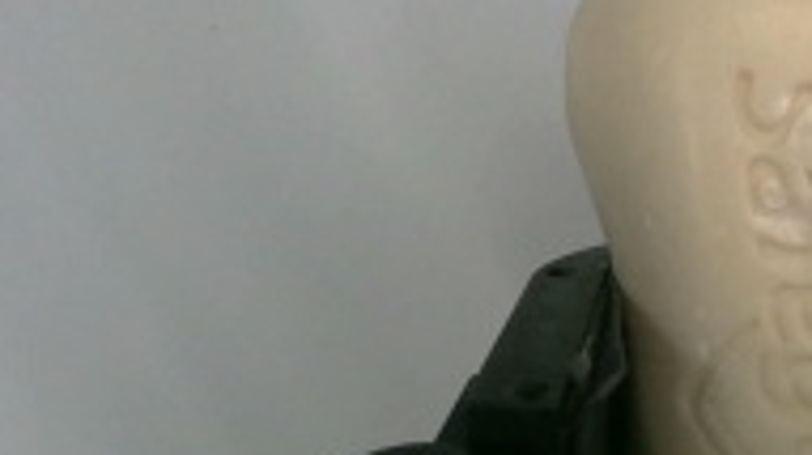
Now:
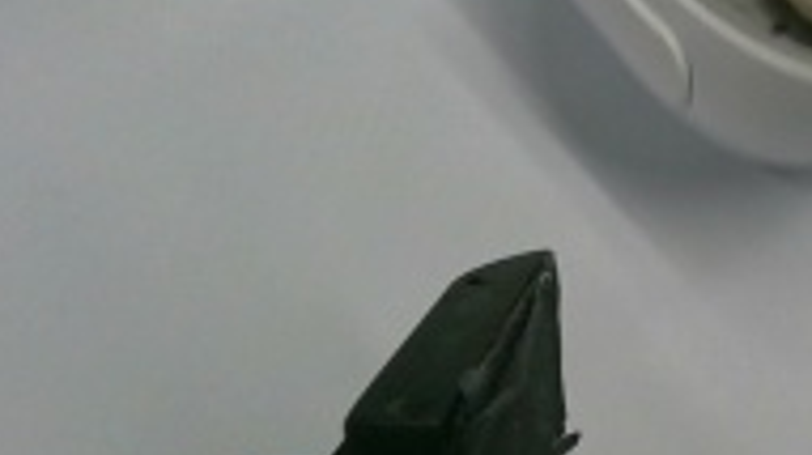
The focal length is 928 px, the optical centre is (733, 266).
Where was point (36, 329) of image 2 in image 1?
[193, 29]
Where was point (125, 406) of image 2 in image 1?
[293, 125]
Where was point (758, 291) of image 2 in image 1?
out of view
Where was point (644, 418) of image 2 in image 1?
out of view
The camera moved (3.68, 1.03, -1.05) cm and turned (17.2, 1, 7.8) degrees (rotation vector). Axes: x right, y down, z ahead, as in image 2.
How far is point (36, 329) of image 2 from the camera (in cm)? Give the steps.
Same point in image 1: (193, 29)
Lens distortion: too large to triangulate
Estimated depth ≈ 20.0 cm
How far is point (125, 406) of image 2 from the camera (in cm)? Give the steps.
Same point in image 1: (293, 125)
Lens distortion: small
Corrected for the turn = (293, 125) rotated by (-17.2, -1, -7.8) degrees = (273, 469)
Shift in x = 273 - 125 = 148 px
Pixels from centre = 273 - 733 = -460 px
Depth = (focal length × move right - pixels from centre × move ahead) / shift = (928 × 3.68 - (-460) × (-1.05)) / 148 = (3415.04 - 483) / 148 = 2932.04 / 148 = 19.8 cm
